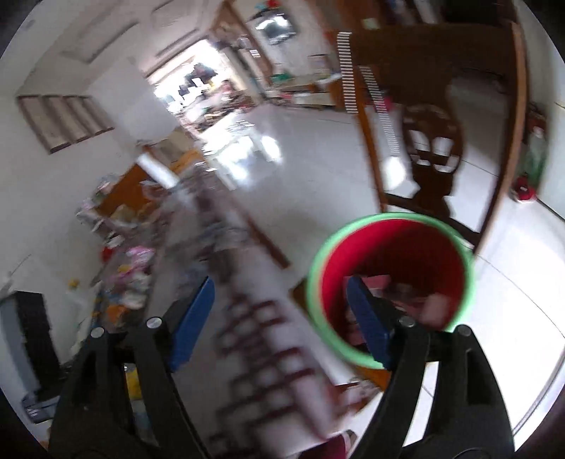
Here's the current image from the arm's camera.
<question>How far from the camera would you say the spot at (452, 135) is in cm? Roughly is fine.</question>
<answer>29 cm</answer>
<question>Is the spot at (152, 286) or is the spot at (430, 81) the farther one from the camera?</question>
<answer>the spot at (152, 286)</answer>
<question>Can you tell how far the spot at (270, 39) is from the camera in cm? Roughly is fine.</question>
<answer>248 cm</answer>
